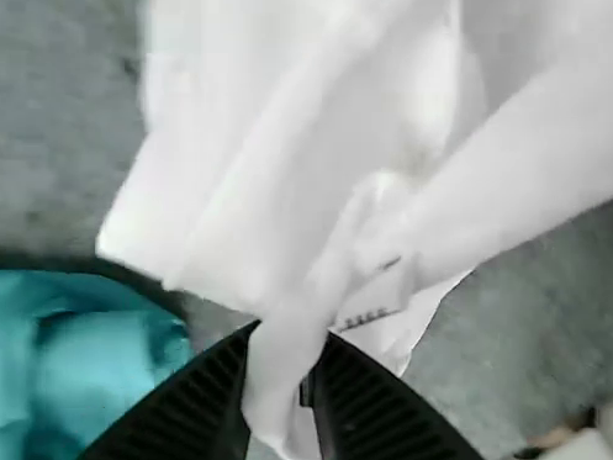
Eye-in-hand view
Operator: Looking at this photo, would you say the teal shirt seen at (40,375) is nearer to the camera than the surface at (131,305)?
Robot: yep
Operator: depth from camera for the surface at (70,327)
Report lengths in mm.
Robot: 186 millimetres
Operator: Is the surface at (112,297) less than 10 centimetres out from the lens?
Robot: nope
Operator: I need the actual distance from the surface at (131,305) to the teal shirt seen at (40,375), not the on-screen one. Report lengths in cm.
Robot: 4.0 centimetres
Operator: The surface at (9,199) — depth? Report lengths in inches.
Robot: 8.2 inches
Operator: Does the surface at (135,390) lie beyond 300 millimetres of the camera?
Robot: nope
